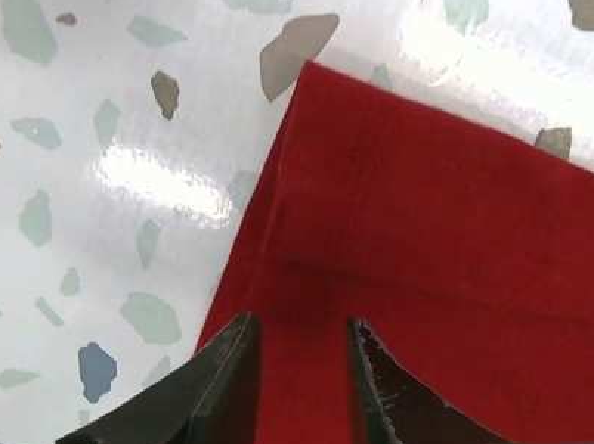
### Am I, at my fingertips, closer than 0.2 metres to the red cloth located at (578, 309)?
yes

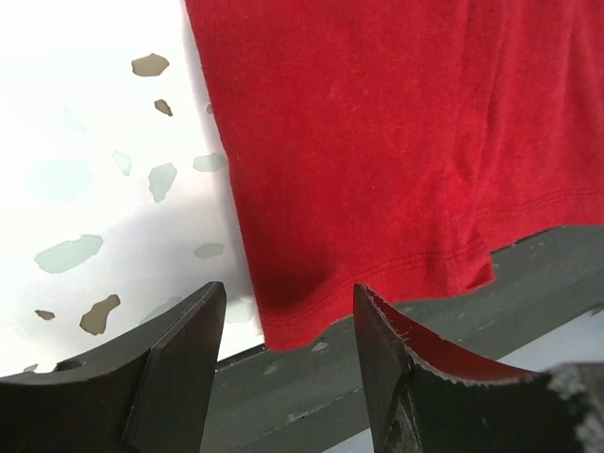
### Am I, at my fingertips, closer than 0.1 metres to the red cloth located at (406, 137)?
yes

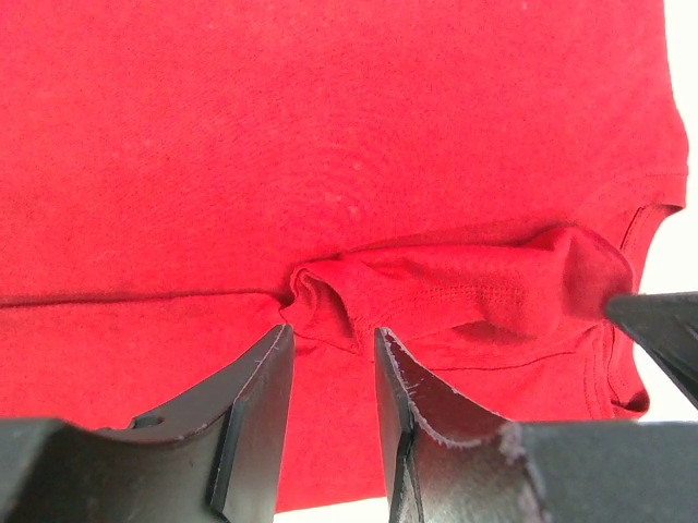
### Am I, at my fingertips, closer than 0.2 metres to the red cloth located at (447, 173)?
yes

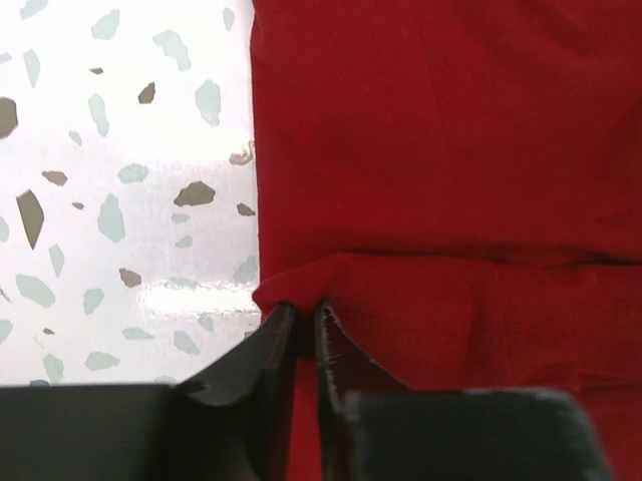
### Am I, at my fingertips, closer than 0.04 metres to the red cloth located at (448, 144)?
no

